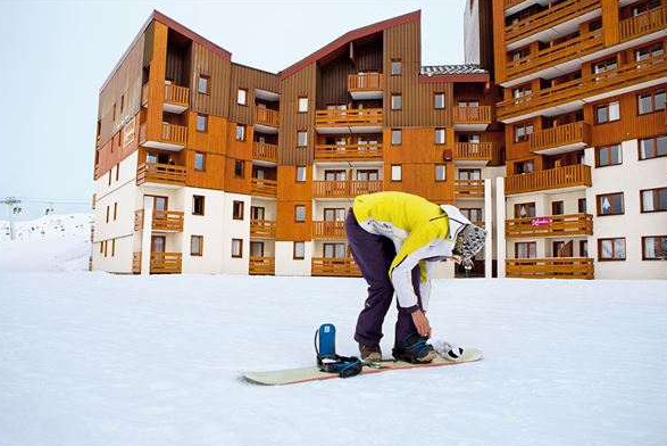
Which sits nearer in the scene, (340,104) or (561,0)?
(561,0)

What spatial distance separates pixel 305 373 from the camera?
4.41 metres

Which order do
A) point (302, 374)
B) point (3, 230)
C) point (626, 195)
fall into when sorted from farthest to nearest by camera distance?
point (3, 230) > point (626, 195) > point (302, 374)

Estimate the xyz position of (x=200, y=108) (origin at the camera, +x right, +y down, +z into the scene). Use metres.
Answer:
(-7.65, -6.57, 29.57)

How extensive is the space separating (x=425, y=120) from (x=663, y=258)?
14.4 meters

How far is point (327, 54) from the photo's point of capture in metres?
32.4

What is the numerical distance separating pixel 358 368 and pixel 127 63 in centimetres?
3240

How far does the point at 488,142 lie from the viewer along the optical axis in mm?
30657

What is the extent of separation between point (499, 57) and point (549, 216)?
33.4 ft

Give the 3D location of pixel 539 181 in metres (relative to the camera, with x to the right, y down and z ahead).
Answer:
(10.88, -2.19, 27.16)

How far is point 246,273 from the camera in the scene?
100ft

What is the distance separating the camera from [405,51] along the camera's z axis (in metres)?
31.3

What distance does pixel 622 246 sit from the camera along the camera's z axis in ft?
78.7

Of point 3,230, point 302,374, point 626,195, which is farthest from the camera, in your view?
point 3,230

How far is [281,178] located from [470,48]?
58.9 ft

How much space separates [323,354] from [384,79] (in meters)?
28.6

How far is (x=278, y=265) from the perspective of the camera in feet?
102

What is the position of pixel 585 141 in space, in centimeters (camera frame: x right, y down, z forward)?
(1253, -404, 2553)

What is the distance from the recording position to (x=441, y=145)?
30.3 m

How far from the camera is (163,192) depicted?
29.2m

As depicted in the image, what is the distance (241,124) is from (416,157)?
10909mm

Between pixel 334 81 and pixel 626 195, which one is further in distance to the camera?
pixel 334 81

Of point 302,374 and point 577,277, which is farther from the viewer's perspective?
point 577,277
